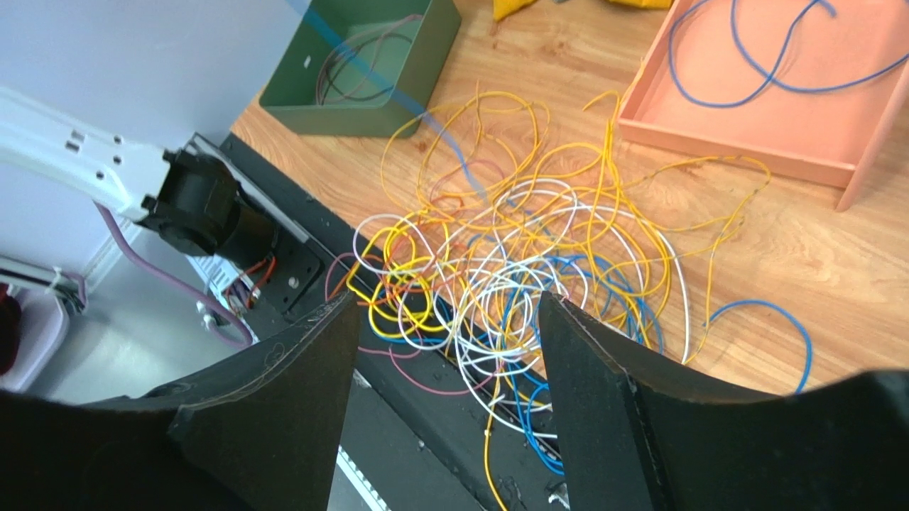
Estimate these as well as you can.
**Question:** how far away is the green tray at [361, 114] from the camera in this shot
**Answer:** 49.0 cm

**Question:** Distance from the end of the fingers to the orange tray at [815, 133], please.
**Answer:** 34.0 cm

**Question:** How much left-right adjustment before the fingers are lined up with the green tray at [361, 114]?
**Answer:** 9.4 cm to the left

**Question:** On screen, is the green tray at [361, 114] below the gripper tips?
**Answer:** no

